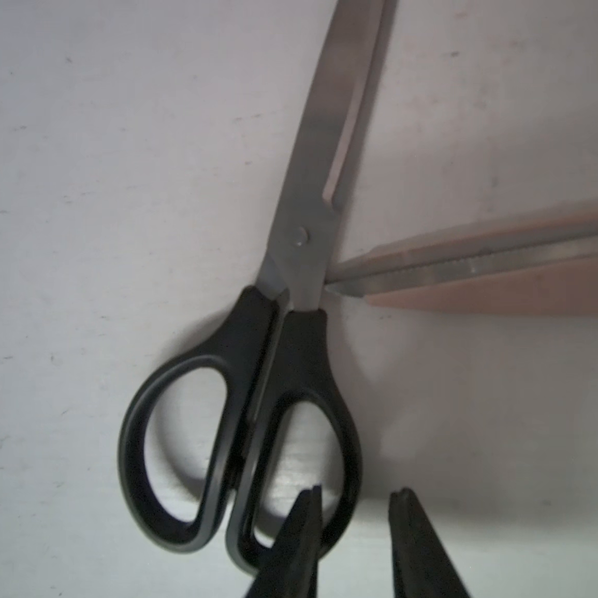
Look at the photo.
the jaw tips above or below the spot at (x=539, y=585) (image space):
above
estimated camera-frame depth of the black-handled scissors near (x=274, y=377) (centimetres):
9
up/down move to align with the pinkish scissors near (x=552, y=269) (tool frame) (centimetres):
6 up
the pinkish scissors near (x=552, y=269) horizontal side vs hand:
right
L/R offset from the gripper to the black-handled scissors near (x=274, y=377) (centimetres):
2 to the left
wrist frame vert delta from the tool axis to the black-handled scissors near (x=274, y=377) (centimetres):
3 up
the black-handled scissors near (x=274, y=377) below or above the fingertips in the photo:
above
